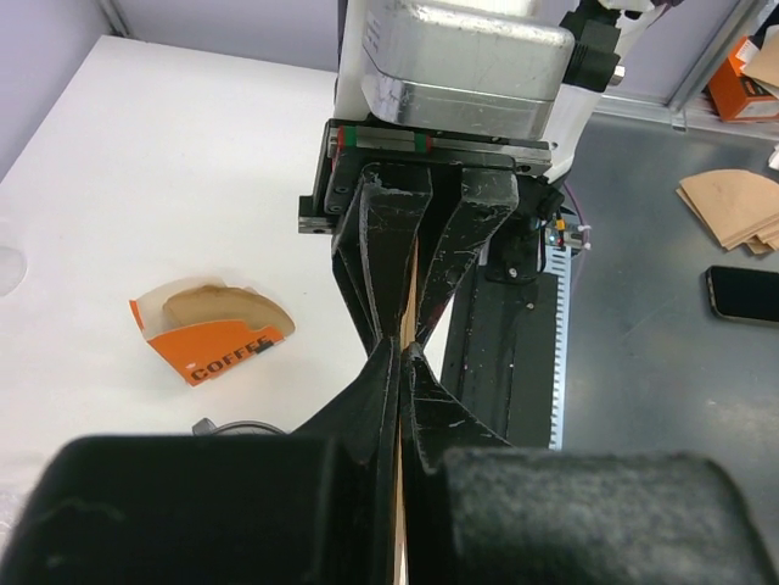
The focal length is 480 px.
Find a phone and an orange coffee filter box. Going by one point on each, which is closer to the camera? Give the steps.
Phone: at (743, 293), depth ≈ 65.3 cm
Orange coffee filter box: at (207, 326), depth ≈ 51.1 cm
Depths: 51.1 < 65.3
Closer to the camera: orange coffee filter box
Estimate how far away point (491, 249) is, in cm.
67.8
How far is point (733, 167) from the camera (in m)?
0.760
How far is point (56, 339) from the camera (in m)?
0.615
